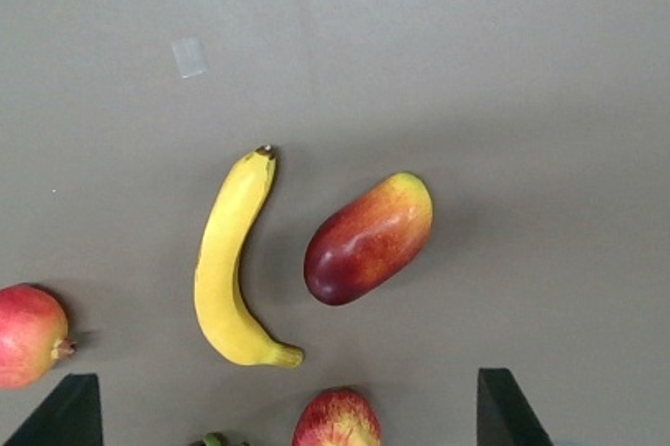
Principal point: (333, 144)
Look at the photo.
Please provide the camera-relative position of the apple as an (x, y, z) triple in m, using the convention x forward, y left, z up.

(0.499, -0.003, -0.231)

